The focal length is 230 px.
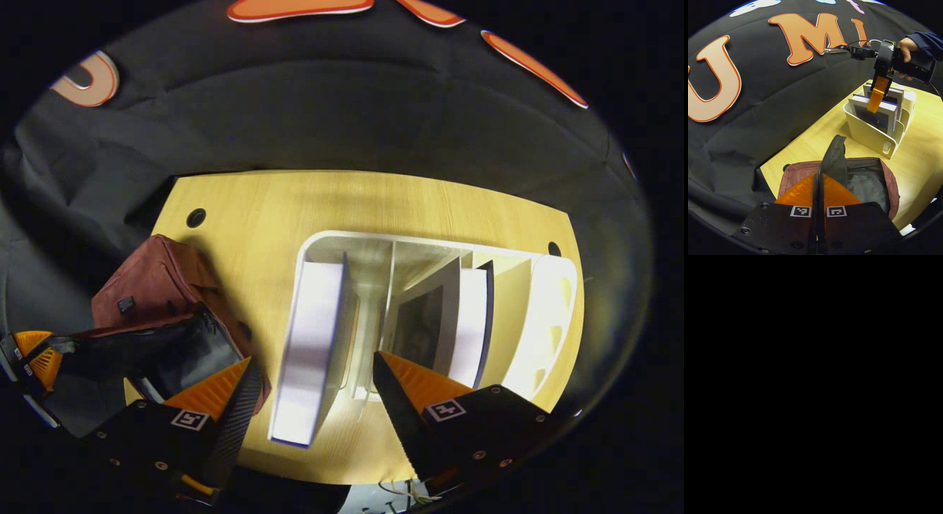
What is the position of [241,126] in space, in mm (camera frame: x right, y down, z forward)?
(-150, -241, 284)

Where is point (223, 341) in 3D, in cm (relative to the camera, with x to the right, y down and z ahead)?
(-19.4, 16.3, 32.4)

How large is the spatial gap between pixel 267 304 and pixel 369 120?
0.368 meters

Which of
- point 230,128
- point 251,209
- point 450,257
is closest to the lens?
point 450,257

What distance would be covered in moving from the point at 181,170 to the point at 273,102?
37.0 centimetres

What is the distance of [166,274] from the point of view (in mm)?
282

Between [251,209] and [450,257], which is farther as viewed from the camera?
[251,209]

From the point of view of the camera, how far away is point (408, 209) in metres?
0.428

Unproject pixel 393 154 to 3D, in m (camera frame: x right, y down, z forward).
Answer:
(0.094, -0.200, 0.353)

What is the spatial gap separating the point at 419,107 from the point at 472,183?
0.268 metres

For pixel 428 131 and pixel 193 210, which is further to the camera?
pixel 193 210

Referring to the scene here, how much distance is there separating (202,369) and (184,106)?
0.499 metres

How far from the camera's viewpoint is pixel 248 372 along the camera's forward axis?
0.386 feet

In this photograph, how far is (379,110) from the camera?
23.9 centimetres

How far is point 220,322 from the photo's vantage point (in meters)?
0.287

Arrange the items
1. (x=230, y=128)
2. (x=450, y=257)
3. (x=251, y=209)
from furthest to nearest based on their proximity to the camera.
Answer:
(x=251, y=209) > (x=230, y=128) > (x=450, y=257)

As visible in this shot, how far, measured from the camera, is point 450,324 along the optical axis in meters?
0.147

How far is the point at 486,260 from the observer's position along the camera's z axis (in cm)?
22.8

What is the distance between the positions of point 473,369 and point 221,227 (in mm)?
492

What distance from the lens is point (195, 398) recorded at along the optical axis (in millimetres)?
74

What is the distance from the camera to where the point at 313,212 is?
0.433 m

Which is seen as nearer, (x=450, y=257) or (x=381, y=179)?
(x=450, y=257)

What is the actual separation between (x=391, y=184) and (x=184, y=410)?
49.3 cm
